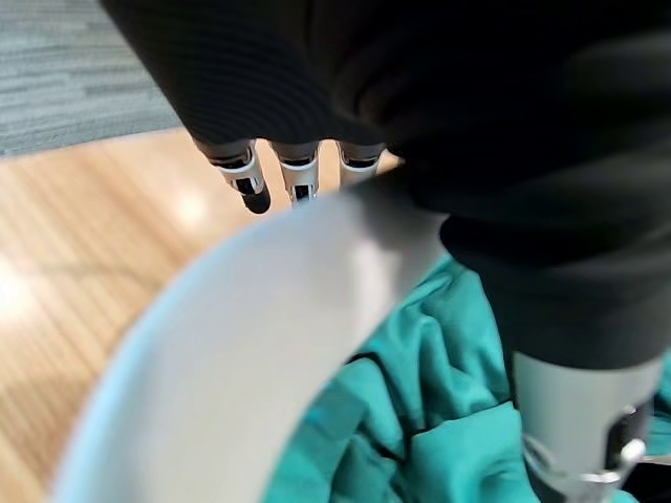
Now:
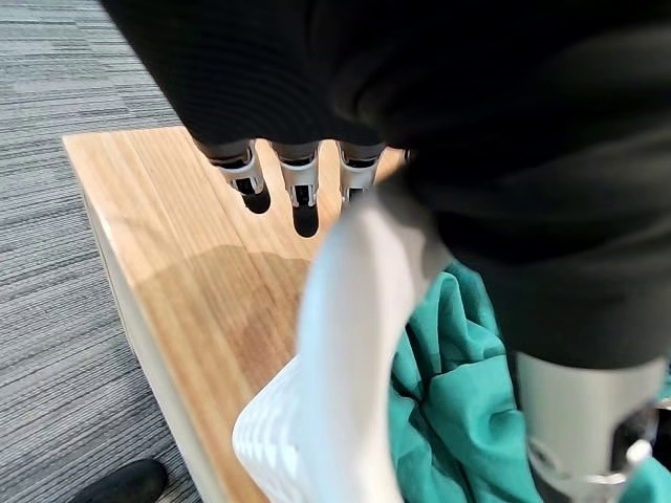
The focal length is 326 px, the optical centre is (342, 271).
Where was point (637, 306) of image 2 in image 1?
on the gripper
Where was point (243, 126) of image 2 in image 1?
on the gripper
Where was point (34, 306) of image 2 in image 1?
out of view
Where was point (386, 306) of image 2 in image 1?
moved
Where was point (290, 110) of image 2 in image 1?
on the gripper
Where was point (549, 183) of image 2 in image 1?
on the gripper
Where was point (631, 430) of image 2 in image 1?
on the gripper
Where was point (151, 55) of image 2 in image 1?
on the gripper
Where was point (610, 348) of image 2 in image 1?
on the gripper
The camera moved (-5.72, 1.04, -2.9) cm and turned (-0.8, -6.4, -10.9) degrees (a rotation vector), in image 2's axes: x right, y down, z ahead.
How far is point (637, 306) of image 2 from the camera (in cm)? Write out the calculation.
Same point in image 1: it moves with the camera, so can't triangulate
Depth by eye ≈ 5.4 cm
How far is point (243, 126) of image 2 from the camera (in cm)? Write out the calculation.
Same point in image 1: it moves with the camera, so can't triangulate
Depth by eye ≈ 8.2 cm
